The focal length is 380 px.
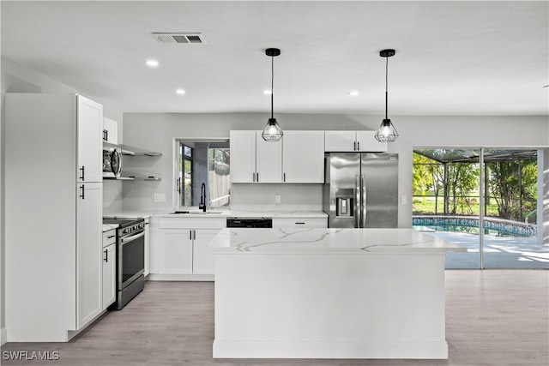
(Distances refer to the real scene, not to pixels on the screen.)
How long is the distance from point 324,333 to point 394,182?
8.77 feet

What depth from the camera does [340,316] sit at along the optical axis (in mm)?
2758

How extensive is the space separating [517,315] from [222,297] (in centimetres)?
294

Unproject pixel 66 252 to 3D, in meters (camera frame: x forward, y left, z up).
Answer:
(3.01, 1.67, -0.56)

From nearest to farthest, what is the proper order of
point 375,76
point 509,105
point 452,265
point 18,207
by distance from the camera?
point 18,207 → point 375,76 → point 509,105 → point 452,265

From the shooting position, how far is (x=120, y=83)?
3.84 m

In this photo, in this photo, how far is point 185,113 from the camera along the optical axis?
17.9 feet

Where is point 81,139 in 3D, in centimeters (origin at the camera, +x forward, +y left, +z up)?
(307, 158, 36)

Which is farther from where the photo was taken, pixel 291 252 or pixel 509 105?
pixel 509 105

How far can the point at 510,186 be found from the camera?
5.69 metres

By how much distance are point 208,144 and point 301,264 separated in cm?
335

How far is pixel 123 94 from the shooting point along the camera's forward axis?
431 centimetres

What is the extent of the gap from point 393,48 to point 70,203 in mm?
2795

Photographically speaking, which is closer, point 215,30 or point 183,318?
point 215,30

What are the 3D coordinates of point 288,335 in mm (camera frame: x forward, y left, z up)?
(2760, -104, -1124)

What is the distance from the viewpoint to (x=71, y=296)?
3.02m

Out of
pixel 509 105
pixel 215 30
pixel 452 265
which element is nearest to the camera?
pixel 215 30

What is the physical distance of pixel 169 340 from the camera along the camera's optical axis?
3.07 metres

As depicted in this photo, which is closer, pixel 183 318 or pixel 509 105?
pixel 183 318

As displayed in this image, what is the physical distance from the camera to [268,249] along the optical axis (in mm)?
2639

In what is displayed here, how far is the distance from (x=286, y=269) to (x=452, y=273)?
3.62 m

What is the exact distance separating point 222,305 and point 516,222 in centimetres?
503

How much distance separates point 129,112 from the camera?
542cm
